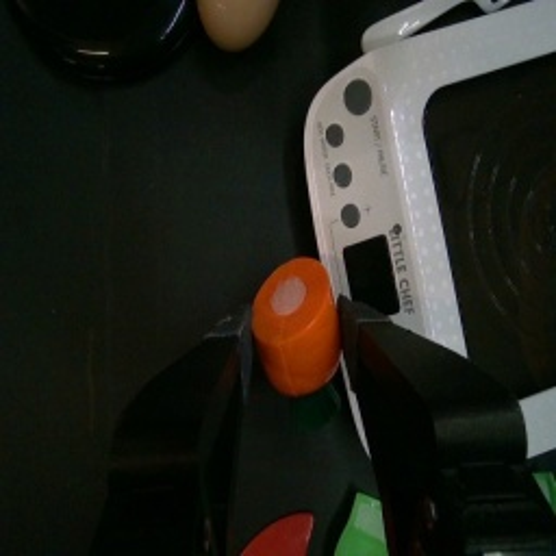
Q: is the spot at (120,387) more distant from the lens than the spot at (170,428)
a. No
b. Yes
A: b
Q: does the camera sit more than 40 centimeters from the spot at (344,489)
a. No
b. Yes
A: a
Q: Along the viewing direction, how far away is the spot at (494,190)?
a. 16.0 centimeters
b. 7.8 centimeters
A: a
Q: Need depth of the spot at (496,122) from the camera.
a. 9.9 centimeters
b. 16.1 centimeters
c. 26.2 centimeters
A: b
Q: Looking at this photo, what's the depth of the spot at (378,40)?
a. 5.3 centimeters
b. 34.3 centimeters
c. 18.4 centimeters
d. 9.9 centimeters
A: c
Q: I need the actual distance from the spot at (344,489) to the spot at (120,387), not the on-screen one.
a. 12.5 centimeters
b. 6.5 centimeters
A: a
